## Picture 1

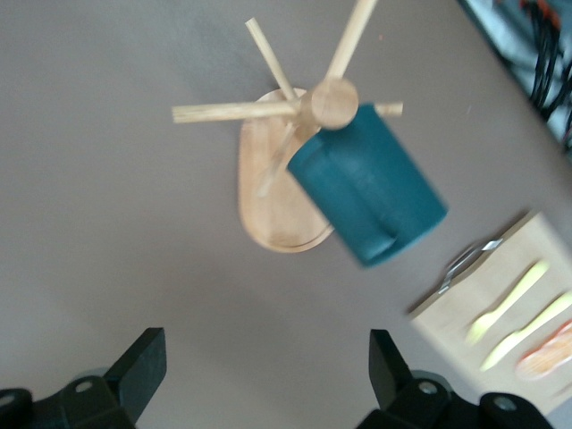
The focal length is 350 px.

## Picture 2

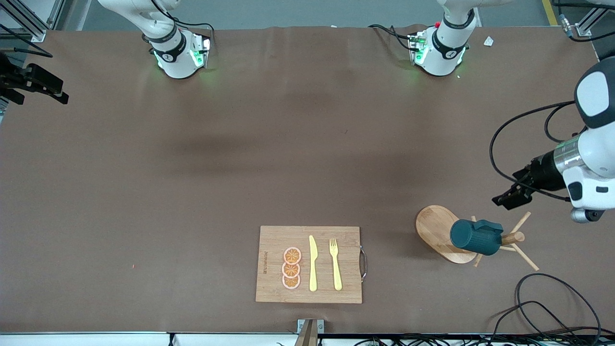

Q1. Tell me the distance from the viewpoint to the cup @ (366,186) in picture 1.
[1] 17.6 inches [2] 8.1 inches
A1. 2

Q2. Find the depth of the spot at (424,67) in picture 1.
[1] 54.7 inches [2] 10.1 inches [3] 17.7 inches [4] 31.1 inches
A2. 3

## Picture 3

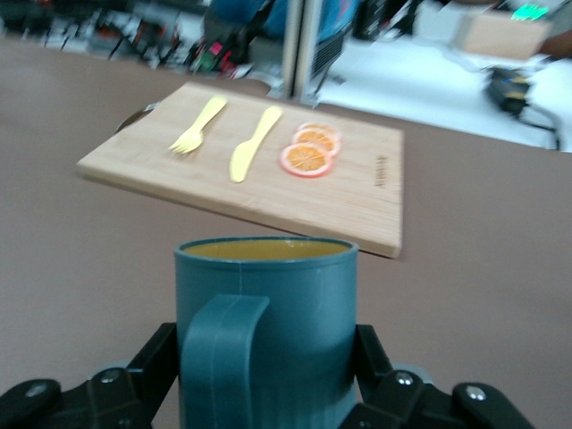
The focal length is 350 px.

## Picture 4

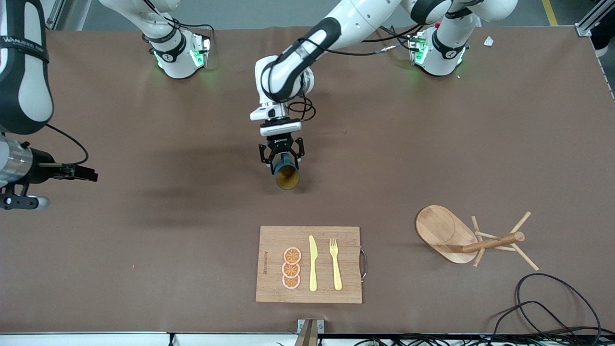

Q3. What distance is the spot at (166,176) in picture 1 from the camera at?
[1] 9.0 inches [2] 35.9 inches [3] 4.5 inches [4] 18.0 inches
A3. 4

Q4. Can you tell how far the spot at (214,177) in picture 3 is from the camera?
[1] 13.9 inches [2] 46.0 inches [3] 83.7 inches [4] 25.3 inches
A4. 1

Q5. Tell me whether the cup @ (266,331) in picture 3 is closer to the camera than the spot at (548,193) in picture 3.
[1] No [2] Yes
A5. 2

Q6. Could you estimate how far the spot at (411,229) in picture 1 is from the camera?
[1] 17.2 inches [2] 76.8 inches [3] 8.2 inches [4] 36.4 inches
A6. 3

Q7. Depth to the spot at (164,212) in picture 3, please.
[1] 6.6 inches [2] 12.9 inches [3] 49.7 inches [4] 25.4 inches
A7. 2

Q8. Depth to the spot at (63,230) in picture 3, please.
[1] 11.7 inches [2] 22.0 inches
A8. 1

